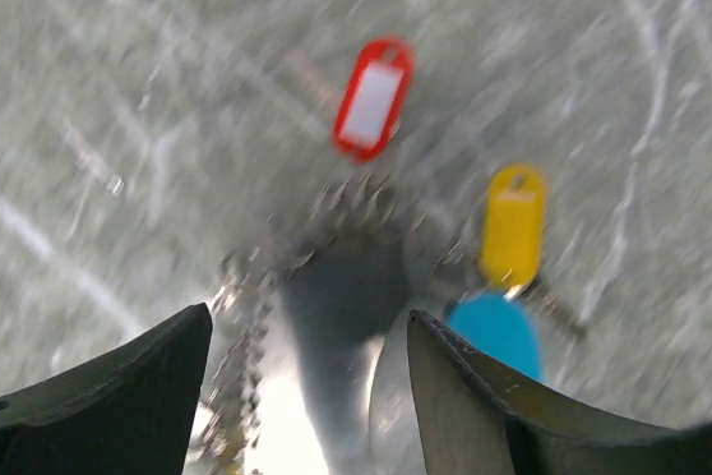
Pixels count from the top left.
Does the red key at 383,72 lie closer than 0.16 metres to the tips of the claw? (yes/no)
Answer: yes
